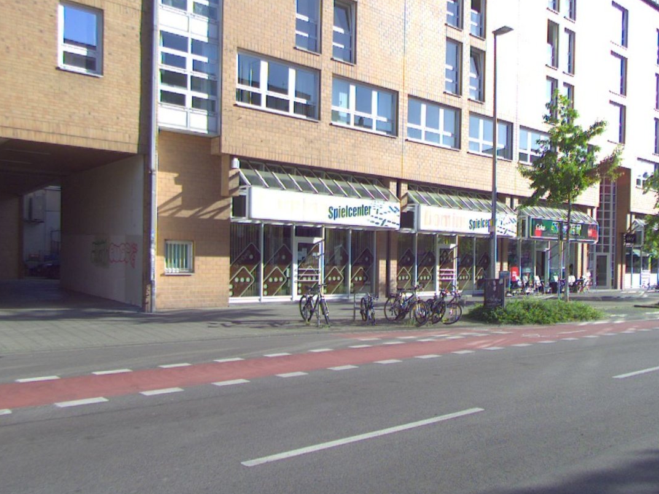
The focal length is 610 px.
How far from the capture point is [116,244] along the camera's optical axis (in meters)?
19.2

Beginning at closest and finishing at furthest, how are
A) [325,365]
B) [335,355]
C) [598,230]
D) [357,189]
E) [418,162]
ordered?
[325,365], [335,355], [357,189], [418,162], [598,230]

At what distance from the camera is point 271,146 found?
20130mm

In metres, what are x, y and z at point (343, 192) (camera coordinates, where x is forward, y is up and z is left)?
(21.48, 1.83, -0.48)

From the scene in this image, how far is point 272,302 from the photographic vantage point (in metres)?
21.0

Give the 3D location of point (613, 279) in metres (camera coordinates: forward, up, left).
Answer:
(36.78, -1.91, -17.36)

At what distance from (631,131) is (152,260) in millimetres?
30481

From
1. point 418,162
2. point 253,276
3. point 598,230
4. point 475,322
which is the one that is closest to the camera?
point 475,322

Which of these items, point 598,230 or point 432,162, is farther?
point 598,230

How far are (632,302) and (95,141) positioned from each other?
21917mm

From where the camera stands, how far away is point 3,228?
30.2 m

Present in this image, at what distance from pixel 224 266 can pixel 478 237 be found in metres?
13.7

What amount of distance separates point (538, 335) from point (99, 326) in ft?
33.2

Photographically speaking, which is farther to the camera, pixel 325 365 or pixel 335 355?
pixel 335 355

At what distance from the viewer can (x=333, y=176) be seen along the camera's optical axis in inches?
982

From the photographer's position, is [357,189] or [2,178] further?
[2,178]

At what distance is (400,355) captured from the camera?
1053 cm

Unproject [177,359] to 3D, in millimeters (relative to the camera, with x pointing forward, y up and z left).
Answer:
(10107, -1804, 2506)

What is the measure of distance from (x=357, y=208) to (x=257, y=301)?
480 centimetres

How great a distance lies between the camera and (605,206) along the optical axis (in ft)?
121

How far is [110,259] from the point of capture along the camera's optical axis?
19.5 meters

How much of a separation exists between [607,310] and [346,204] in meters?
10.4

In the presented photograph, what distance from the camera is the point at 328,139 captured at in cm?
2166
